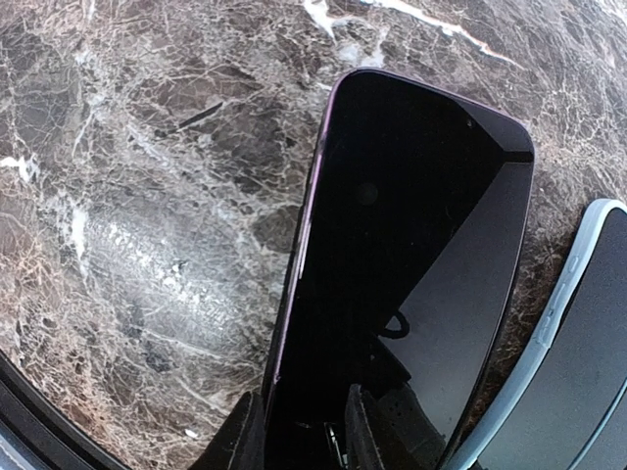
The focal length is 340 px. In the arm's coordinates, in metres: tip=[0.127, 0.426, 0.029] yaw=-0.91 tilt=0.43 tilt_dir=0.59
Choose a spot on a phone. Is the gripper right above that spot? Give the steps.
Phone: pixel (402, 269)
Going straight down, the gripper lands at: (305, 397)
Offset right in the picture ≈ 0.029 m
Offset up in the picture ≈ 0.041 m
Picture right, in the arm's axes = (cos(yaw), sin(yaw)) = (cos(-0.91), sin(-0.91)) = (0.614, -0.790)
Picture up, in the arm's axes = (-sin(yaw), cos(yaw)) = (0.790, 0.614)
Move = offset right × picture right + offset up × picture up = 0.029 × (0.614, -0.790) + 0.041 × (0.790, 0.614) = (0.050, 0.002) m
Target = tip + move = (0.127, 0.426) + (0.050, 0.002) = (0.177, 0.428) m
Distance to move = √(0.050² + 0.002²) = 0.050 m
Lined up (within 0.02 m)? 0.050 ≥ 0.02, so no
